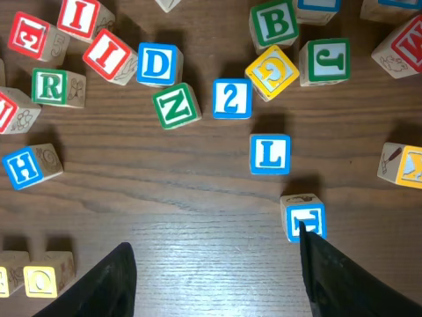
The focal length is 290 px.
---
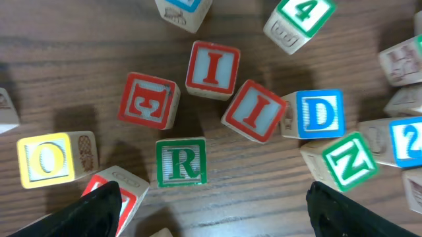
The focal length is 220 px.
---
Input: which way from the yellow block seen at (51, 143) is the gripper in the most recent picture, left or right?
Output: right
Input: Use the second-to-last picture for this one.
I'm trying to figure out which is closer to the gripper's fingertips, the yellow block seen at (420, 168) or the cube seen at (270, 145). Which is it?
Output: cube
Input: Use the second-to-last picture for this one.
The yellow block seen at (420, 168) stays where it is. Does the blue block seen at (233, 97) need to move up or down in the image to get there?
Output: down
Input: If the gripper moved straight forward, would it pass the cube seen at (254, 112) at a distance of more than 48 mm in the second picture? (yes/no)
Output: no
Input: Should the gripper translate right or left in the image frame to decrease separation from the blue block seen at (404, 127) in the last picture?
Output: right
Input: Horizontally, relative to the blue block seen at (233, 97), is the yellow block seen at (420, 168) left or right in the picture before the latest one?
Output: right
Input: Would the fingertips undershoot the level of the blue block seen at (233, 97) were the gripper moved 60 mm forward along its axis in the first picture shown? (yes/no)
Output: yes
